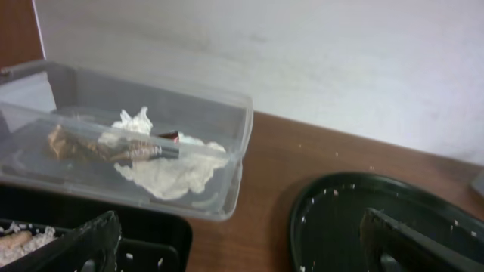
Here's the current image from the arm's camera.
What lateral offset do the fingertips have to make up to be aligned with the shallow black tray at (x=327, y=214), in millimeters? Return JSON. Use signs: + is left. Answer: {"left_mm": -122}
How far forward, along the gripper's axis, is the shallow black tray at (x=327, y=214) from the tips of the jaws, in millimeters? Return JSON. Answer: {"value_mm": 197}
